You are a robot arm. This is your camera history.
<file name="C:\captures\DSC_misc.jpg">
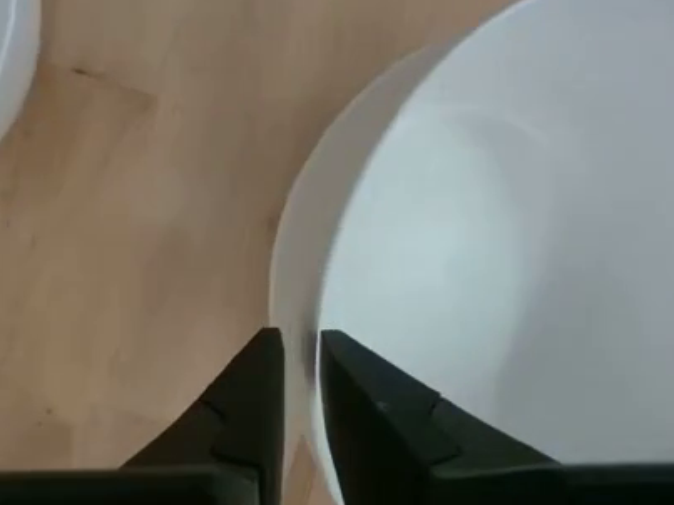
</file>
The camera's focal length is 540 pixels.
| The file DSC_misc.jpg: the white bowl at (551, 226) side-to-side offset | Right 9.4 centimeters. |
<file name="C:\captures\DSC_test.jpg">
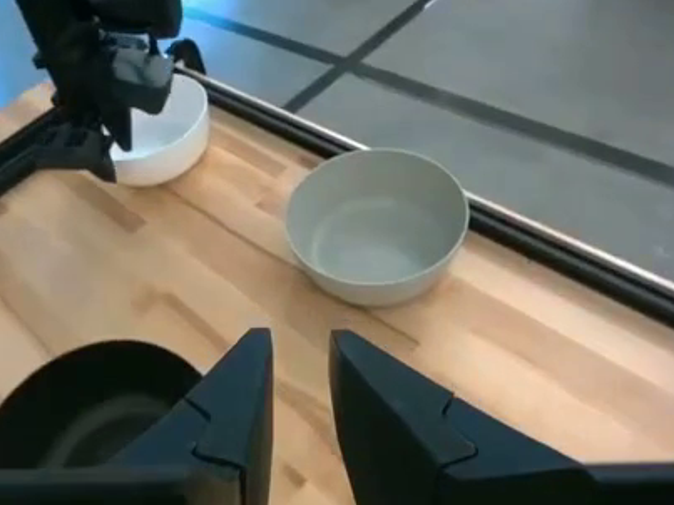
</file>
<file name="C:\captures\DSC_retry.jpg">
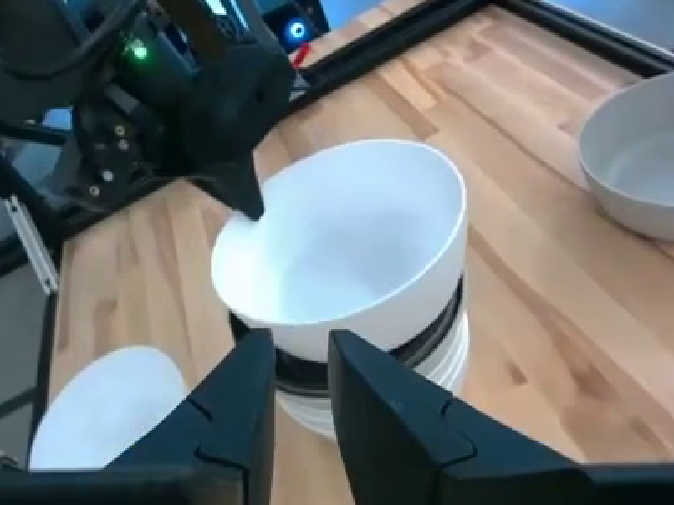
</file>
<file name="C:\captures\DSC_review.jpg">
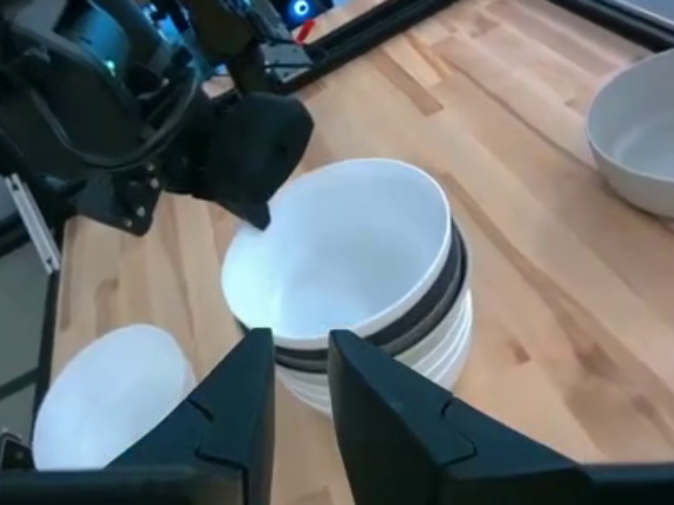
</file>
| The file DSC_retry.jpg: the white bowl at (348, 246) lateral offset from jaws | Right 4.8 centimeters. |
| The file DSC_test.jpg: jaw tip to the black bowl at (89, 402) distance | 30.1 centimeters. |
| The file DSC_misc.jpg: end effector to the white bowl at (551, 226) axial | 9.1 centimeters. |
